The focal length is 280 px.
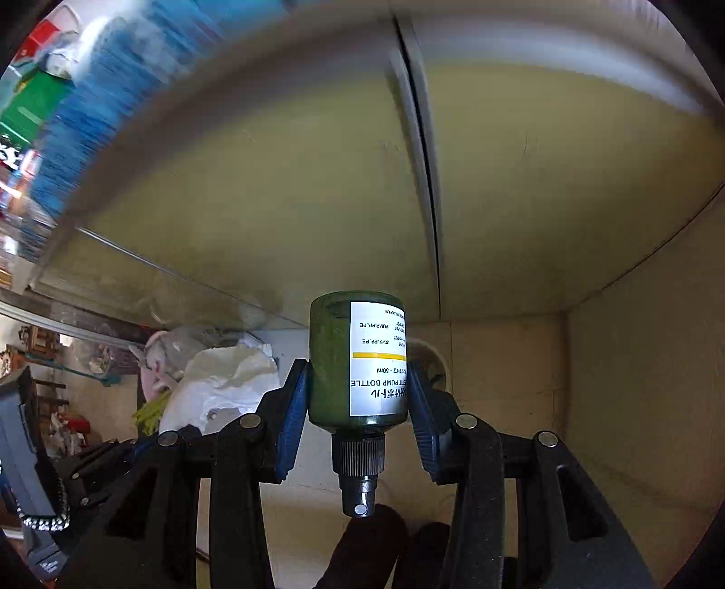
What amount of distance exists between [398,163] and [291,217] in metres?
0.08

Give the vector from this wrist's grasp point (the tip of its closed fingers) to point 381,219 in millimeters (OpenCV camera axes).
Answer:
(17, -92, 56)

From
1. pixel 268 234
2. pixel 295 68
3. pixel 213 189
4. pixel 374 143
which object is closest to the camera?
pixel 295 68

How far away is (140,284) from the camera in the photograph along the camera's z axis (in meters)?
0.30

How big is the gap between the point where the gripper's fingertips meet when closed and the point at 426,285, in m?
0.22

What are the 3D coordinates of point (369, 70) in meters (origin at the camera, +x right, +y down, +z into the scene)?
(0.006, -0.083, 0.076)

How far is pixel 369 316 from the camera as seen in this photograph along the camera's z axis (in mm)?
103

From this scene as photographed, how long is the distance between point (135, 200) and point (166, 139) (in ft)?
0.24

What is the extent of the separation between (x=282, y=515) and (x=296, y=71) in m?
0.93

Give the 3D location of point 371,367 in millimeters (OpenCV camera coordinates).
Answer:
(6, 25, 99)

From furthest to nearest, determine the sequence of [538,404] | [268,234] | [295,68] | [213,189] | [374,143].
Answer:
[538,404] → [268,234] → [213,189] → [374,143] → [295,68]

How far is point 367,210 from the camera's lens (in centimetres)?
17.5

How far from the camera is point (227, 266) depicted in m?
0.26

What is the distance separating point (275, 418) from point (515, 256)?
23.5 centimetres

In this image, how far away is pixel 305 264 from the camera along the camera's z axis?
26.3cm

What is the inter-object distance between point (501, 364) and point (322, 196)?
57.3 cm

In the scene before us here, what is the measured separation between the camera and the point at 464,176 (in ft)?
0.43

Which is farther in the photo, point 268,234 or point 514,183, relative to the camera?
point 268,234

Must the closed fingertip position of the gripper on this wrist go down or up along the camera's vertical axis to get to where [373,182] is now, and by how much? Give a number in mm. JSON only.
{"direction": "up", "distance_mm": 102}

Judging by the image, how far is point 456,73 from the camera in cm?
7.1

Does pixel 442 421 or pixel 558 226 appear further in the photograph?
pixel 558 226

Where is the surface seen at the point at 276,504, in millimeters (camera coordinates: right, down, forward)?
(-230, 604, 636)

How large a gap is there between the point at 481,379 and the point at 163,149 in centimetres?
65.3

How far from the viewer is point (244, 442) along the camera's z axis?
65mm

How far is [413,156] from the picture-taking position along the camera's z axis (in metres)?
0.12

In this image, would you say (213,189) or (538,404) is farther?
(538,404)

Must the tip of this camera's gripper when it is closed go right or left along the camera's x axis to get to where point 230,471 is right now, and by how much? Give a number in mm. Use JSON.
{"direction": "left", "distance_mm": 32}
